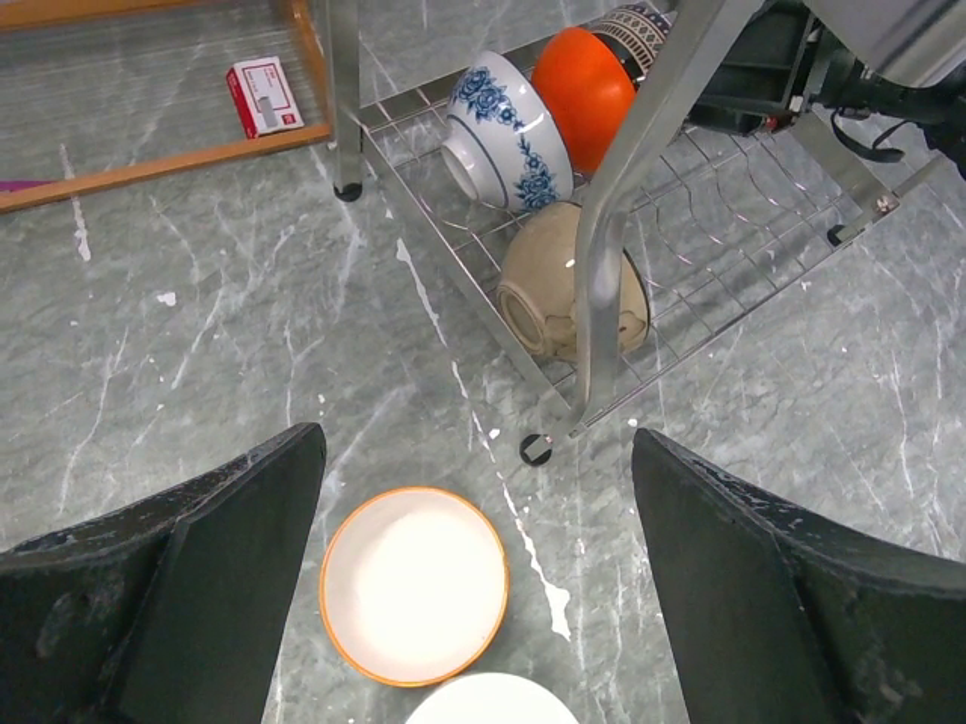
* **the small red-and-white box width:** 4.5 cm
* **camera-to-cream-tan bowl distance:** 38.9 cm
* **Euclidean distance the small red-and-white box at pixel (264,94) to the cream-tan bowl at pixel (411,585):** 39.8 cm
